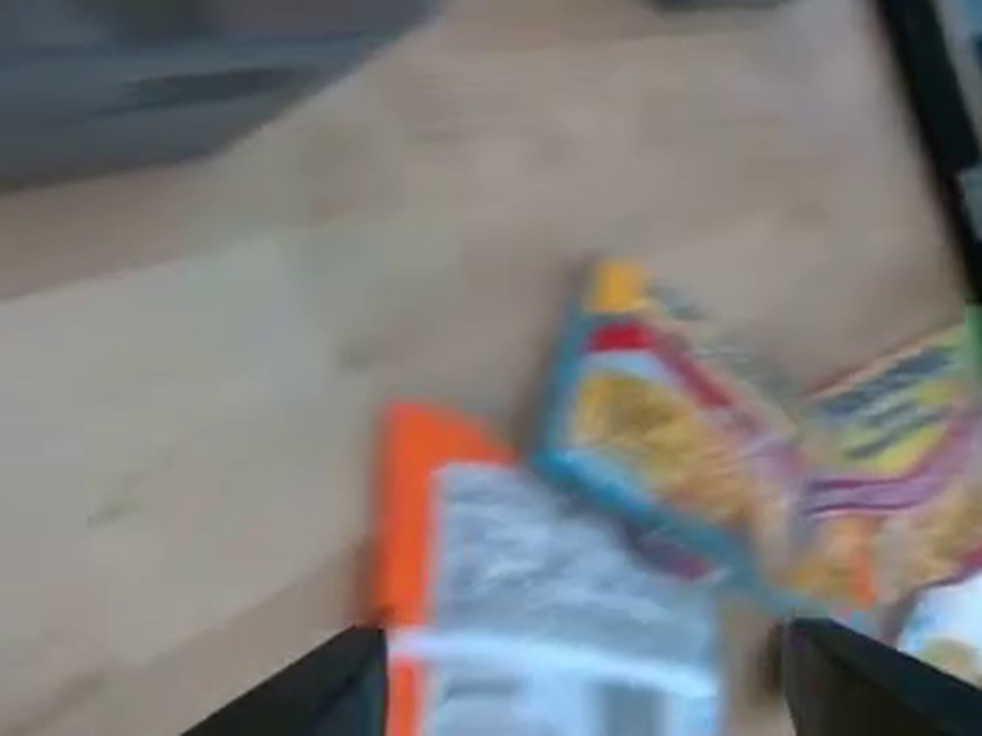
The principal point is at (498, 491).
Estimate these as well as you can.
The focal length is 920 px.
Input: Measured from the gripper fingertips, where does the packet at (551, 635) sit? Use meters and the camera axes x right, y down, z forward, and give x, y, z.
Output: (0.006, 0.024, 0.164)
